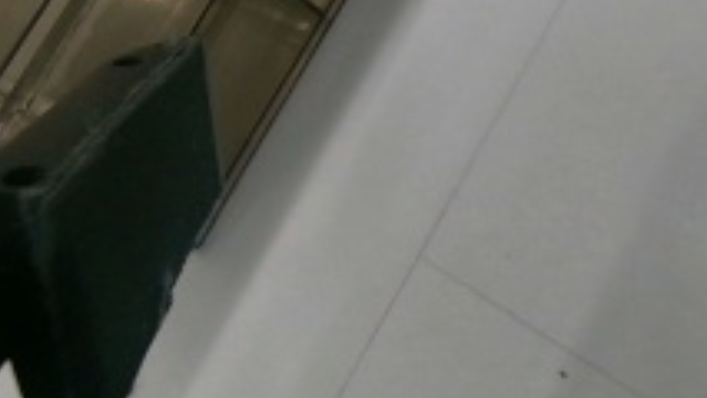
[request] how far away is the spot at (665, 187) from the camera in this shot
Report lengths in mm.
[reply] 139 mm
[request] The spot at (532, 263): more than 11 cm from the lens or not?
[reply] Yes
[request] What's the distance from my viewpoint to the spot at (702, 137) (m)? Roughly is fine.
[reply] 0.14 m
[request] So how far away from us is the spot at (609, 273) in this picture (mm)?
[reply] 142 mm
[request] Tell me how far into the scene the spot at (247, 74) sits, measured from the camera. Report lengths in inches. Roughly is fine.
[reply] 8 in
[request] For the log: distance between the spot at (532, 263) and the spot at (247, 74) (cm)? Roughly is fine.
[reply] 10 cm
